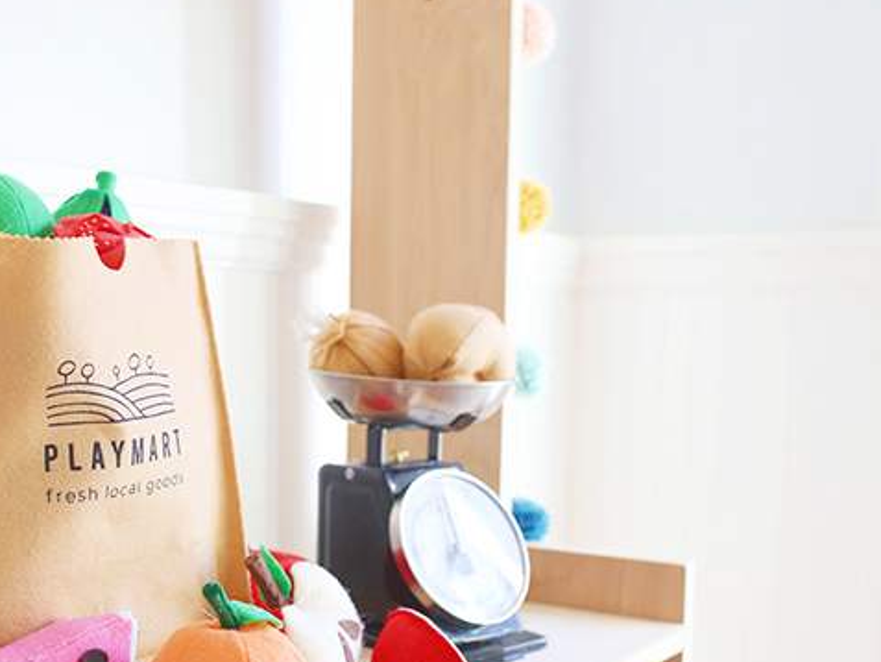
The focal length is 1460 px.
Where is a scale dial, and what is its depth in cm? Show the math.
Pixel: (460, 548)
Edges: (416, 479), (505, 620)
Size in the image = √((505 - 416)² + (620 - 479)²) = 167 px
True size ≈ 9.1 cm
Distance from the camera = focal length · true size / size in the image = 1460 · 9.1 / 167 = 79.6 cm
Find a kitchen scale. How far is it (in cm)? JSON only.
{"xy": [425, 518], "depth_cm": 79.4}
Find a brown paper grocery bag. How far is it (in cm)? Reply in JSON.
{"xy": [23, 452], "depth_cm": 61.1}
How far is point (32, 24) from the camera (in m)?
0.807
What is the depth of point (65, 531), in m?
0.621
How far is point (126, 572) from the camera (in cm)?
64.8
